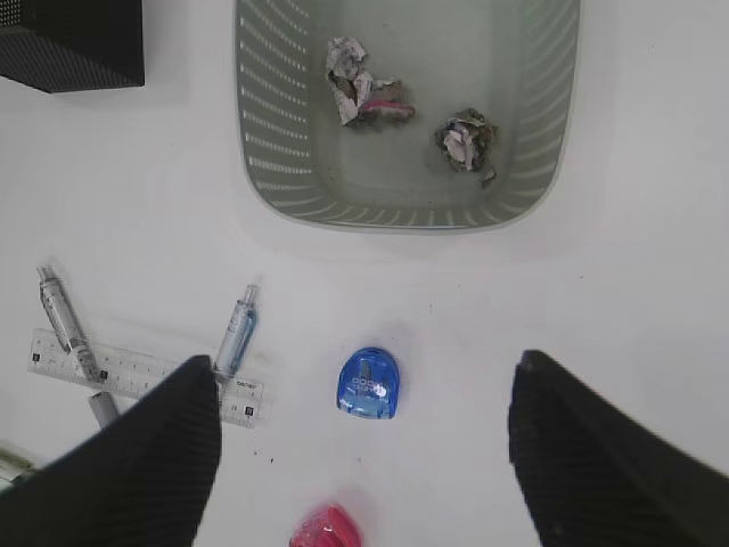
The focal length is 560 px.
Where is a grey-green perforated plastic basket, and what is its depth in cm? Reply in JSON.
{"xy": [499, 57], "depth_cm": 33.3}
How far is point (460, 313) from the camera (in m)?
0.342
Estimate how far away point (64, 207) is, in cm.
38.2
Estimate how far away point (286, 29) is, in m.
0.322
